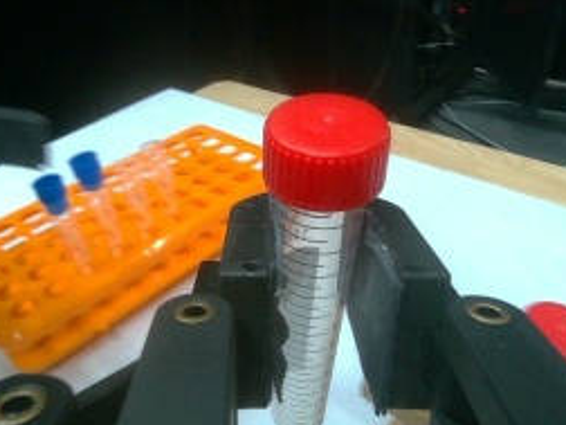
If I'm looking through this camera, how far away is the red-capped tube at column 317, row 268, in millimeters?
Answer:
roughly 84 millimeters
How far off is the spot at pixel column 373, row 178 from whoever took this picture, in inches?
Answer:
roughly 2.8 inches
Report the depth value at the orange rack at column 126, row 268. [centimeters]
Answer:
roughly 30.3 centimeters
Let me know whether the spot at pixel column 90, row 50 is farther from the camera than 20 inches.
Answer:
yes
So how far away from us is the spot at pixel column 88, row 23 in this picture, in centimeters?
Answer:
roughly 119.5 centimeters
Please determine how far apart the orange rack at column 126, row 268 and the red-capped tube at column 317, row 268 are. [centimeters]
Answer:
roughly 24.4 centimeters
